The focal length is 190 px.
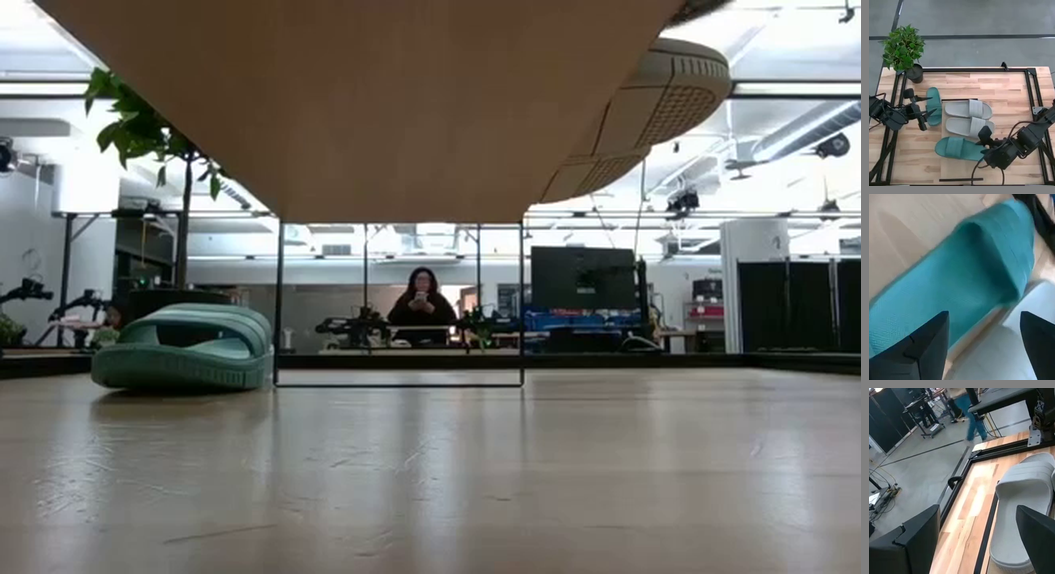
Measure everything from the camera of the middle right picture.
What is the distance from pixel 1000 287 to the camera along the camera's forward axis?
21.6 cm

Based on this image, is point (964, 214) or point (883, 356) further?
point (964, 214)

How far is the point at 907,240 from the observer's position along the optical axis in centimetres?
19.9

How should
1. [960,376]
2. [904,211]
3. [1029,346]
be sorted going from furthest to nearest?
[904,211] → [960,376] → [1029,346]

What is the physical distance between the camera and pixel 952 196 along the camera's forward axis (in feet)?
0.782

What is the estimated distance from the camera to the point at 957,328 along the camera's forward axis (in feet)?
0.611

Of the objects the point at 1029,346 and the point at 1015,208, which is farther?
the point at 1015,208

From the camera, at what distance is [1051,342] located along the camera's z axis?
2.76 inches

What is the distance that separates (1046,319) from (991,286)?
11.1cm

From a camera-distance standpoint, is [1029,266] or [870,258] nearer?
[870,258]

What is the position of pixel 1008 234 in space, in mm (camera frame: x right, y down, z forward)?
(51, -57, 200)

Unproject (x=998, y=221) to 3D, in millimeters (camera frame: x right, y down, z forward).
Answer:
(39, -69, 196)

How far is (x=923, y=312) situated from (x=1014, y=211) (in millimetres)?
160

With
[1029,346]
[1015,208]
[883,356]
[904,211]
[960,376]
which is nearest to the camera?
[883,356]

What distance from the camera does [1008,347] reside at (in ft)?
0.597

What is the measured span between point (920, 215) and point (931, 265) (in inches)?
2.54

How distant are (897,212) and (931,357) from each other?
0.172 metres

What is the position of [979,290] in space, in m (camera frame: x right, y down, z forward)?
(0.019, 0.004, 0.205)

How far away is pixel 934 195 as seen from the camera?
0.224m

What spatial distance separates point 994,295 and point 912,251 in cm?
10.2

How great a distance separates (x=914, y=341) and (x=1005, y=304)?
16.3 centimetres

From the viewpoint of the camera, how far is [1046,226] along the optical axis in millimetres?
586

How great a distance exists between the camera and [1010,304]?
226 mm
